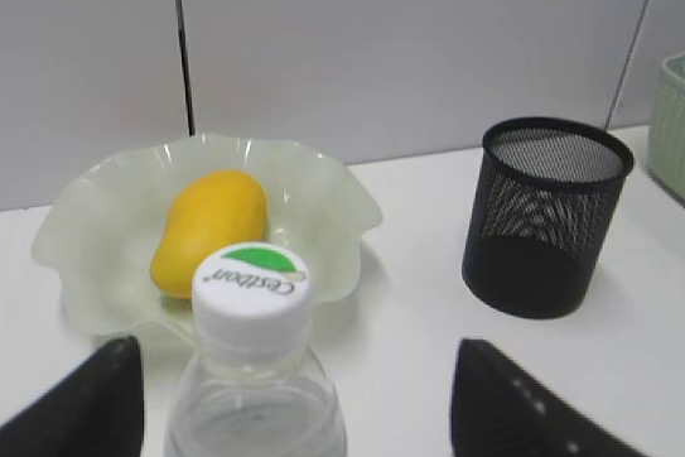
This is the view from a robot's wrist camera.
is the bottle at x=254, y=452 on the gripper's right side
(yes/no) No.
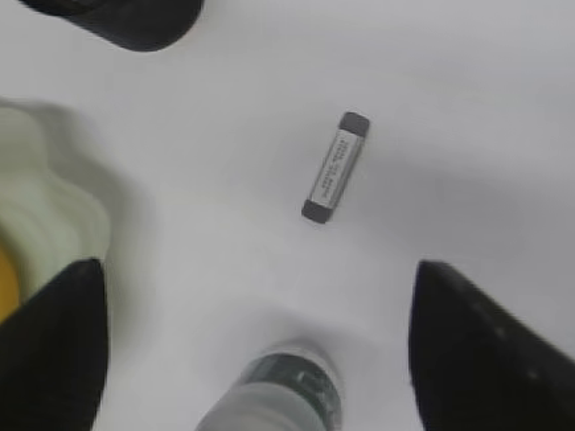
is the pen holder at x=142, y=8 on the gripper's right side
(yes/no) No.
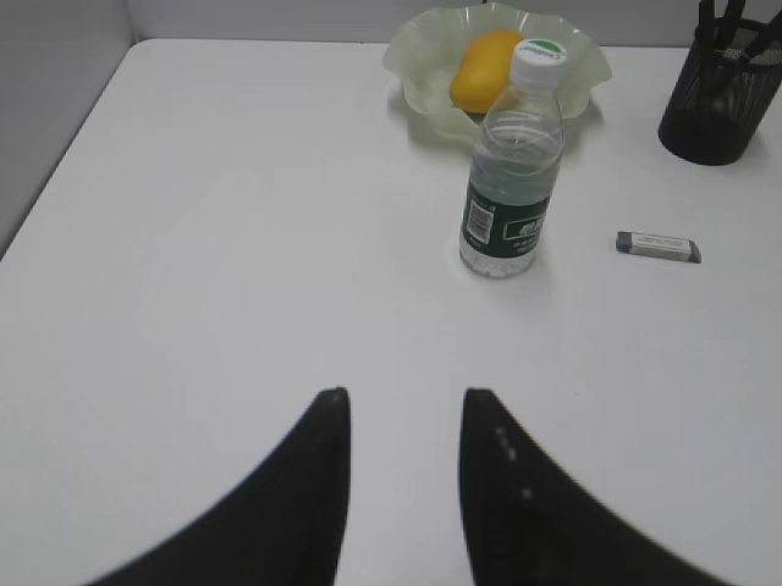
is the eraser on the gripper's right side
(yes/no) Yes.
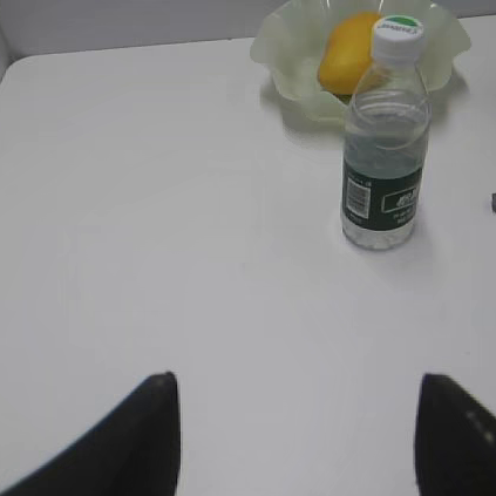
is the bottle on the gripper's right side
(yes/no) Yes.
